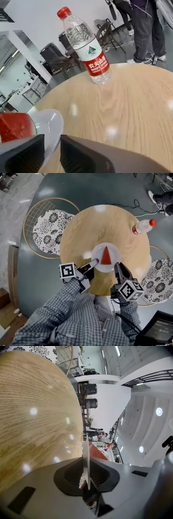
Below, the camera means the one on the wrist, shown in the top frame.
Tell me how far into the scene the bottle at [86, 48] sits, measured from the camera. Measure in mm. Roughly 210mm from the viewpoint.
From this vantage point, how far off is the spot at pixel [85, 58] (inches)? The spot at pixel [85, 58] sits about 8.9in away.
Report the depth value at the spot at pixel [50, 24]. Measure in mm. The depth is 2665mm.
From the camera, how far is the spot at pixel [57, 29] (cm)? Looks like 277.1cm.
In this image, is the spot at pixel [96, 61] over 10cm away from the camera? yes
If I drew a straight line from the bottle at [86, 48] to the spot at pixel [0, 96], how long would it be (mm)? Looks like 5786mm.
